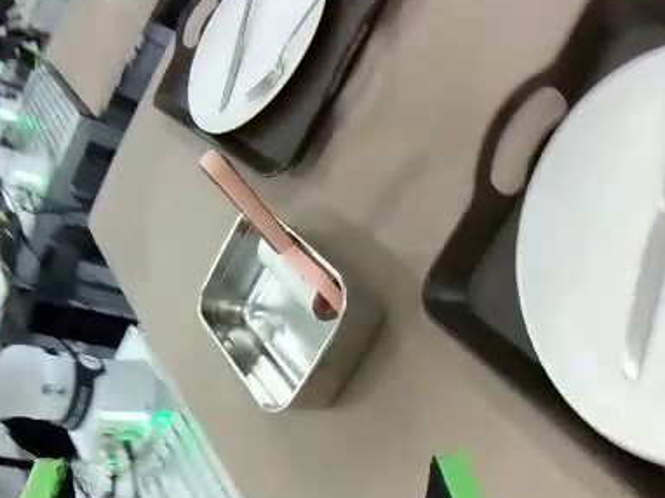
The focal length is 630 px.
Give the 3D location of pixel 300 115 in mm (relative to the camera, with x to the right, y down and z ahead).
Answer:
(-32, -139, 651)

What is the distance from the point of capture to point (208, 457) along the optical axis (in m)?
0.850

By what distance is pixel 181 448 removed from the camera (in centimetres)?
90.0

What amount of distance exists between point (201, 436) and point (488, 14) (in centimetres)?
68.0

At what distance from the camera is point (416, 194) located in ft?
1.685

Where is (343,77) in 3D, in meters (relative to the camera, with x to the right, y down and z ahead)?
(0.013, -0.171, 0.617)

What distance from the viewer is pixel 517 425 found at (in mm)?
393

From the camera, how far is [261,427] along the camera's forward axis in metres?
0.571

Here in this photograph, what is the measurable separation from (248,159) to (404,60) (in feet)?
0.663

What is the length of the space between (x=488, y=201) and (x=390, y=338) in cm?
13.2

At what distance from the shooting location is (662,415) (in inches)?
12.32

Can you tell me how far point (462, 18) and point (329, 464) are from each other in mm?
399

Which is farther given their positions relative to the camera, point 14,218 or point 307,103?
point 14,218

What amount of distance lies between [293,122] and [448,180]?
224 millimetres

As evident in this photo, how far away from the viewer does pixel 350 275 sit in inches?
21.33

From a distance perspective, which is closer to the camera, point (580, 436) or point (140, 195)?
point (580, 436)

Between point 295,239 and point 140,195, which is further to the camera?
point 140,195

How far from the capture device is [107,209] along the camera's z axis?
0.982 metres

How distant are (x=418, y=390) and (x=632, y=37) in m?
0.304

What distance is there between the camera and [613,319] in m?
0.357

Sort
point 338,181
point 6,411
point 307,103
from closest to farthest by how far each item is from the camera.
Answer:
point 338,181 < point 307,103 < point 6,411

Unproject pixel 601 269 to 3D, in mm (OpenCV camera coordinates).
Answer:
(168, 10, 370)

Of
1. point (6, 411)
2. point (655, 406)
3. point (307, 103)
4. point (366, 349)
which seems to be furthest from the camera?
point (6, 411)
